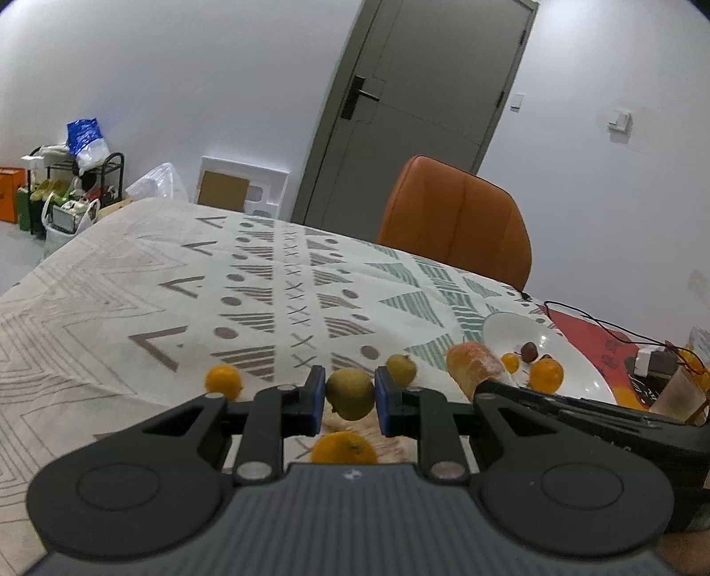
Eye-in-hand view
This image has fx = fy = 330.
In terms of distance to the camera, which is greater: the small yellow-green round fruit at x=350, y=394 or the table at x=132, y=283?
The table.

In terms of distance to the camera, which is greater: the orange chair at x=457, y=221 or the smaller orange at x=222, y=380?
The orange chair.

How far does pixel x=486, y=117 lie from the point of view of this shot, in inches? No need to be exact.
About 57 inches.

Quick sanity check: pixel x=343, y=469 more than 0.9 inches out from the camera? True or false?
True.

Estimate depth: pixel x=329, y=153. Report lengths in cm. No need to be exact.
About 149 centimeters.

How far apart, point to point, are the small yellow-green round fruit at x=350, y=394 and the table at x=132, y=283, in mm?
About 235 millimeters.

